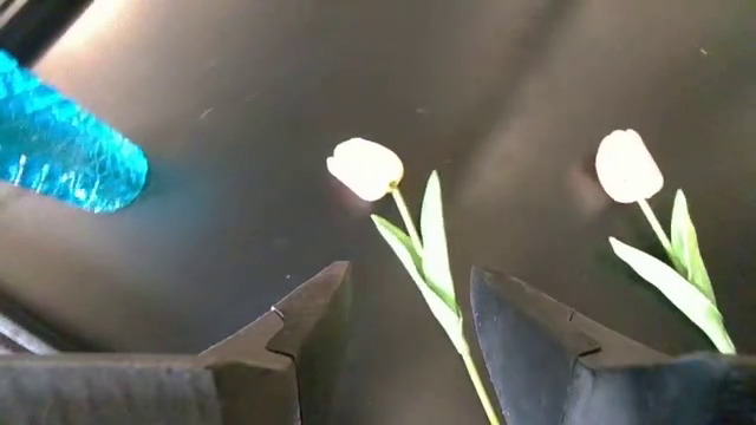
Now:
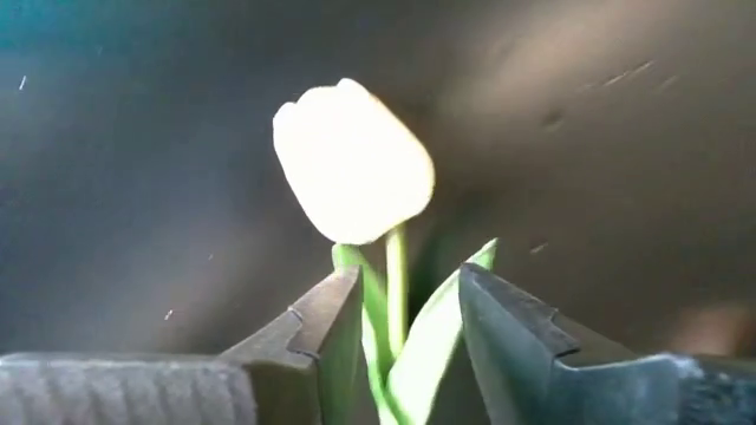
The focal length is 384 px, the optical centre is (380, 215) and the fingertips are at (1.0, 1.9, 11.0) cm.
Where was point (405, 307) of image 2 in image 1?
[416, 229]
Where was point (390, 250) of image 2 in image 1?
[397, 201]
